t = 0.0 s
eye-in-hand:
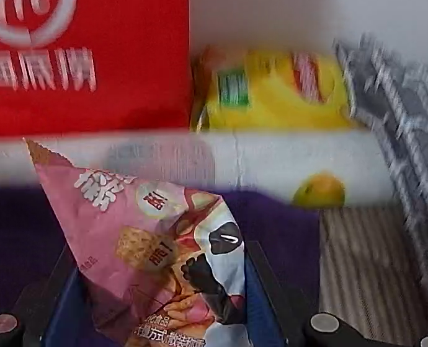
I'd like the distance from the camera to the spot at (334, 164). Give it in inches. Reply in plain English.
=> Estimated at 10.5 inches.
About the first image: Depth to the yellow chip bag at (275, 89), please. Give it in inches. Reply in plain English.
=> About 12.4 inches.
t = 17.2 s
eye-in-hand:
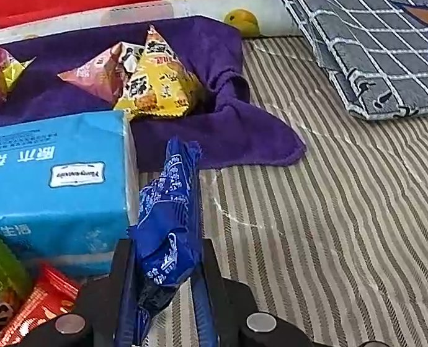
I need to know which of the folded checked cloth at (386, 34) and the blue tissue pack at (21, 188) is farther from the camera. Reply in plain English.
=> The folded checked cloth is the more distant one.
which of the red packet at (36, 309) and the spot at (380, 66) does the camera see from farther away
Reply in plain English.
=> It would be the spot at (380, 66).
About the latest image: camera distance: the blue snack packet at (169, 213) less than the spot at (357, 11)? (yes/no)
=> yes
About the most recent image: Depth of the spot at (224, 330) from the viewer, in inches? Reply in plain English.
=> Close to 3.2 inches.
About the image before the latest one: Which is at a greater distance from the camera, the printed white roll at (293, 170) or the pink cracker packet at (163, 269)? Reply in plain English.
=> That would be the printed white roll.
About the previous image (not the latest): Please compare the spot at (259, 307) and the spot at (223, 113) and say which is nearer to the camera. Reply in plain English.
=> The spot at (259, 307) is closest.
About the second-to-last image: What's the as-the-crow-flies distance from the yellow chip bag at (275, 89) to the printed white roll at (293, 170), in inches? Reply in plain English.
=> It's about 3.5 inches.
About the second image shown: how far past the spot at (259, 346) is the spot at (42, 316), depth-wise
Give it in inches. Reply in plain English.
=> Depth difference is 3.0 inches.
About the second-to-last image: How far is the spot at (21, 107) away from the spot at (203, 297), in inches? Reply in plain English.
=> Best guess: 9.6 inches.
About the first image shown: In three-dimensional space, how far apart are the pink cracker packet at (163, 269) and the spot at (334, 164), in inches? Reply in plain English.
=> roughly 7.8 inches
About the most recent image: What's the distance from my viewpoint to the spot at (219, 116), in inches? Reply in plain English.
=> Approximately 9.9 inches.
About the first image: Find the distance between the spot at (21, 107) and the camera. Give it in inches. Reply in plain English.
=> 10.7 inches from the camera.
